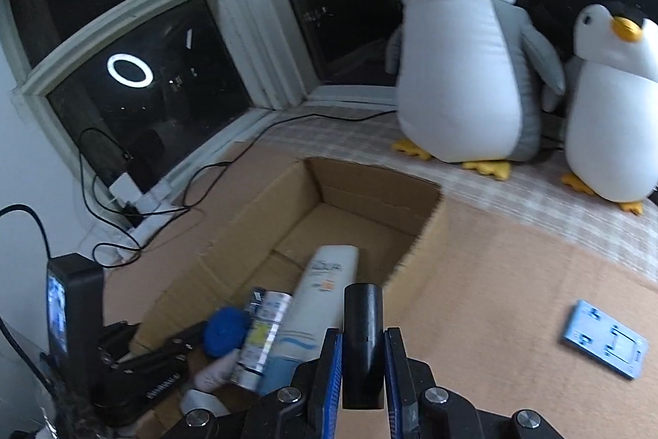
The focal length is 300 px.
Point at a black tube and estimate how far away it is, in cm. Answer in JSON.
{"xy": [363, 339], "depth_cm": 11.4}
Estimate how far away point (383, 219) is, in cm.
28.5
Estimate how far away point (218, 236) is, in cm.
25.5
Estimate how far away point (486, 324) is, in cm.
21.0
